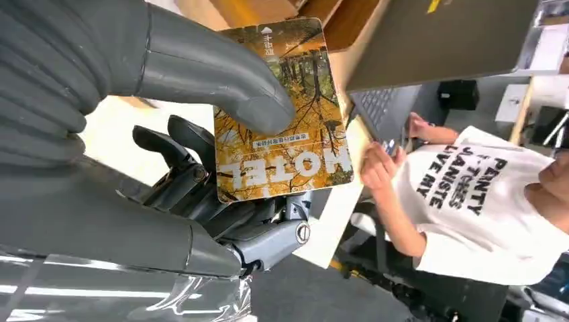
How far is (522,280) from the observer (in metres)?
0.677

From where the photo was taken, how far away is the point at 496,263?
0.675 meters

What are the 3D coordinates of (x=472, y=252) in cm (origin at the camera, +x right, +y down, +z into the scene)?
(44.9, 21.5, 69.1)

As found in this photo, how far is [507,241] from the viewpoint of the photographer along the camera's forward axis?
2.192 ft

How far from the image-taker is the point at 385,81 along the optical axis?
45.8cm

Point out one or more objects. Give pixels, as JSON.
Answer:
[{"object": "flat plastic card", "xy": [310, 123]}]

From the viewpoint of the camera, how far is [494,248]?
67.8 cm

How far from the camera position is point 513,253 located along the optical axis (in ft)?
2.182

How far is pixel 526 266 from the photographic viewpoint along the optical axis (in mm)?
663

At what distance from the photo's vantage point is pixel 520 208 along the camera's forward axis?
67.0 cm
